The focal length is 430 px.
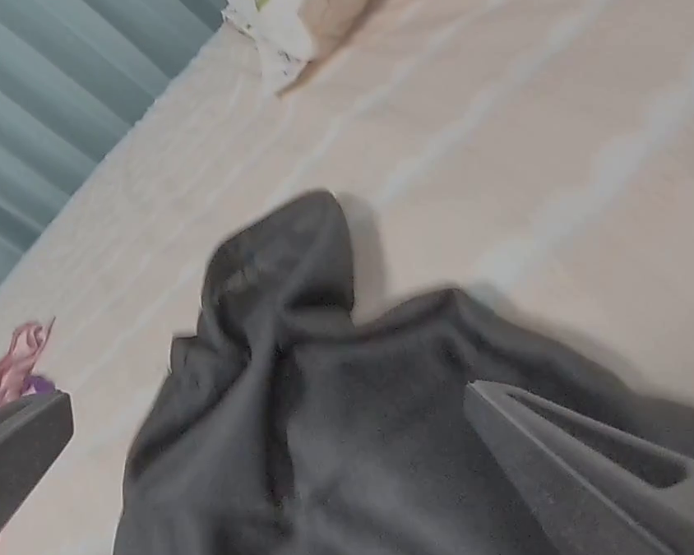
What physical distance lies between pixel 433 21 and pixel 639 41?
0.480ft

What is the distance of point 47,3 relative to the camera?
88.4 cm

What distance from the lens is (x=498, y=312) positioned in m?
0.141

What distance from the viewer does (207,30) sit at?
1.128 m

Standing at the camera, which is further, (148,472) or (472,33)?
(472,33)

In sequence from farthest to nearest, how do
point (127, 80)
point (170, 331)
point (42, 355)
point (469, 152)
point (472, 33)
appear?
point (127, 80) → point (42, 355) → point (170, 331) → point (472, 33) → point (469, 152)

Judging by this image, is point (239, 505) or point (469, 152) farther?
point (469, 152)

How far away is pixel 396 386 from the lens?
0.440 ft

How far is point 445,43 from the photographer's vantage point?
23.5 centimetres

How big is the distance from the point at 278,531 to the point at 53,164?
1.527 meters

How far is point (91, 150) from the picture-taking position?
1225 mm

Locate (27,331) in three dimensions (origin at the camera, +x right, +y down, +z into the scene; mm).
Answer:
(-396, 88, 451)

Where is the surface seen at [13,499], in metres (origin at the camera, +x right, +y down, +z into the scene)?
(-0.060, 0.047, 0.064)

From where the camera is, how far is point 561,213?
0.473 ft

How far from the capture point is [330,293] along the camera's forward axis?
6.56 inches

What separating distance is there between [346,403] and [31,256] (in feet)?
3.822

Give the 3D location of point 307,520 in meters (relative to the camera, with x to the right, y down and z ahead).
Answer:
(-0.010, 0.077, 0.131)

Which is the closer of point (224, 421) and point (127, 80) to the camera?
point (224, 421)

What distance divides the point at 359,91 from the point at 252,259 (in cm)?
15.1

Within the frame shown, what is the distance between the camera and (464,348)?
12.8 centimetres

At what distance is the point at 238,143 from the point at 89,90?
113.3 centimetres

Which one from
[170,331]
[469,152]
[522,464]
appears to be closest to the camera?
[522,464]

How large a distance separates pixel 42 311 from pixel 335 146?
55.3cm
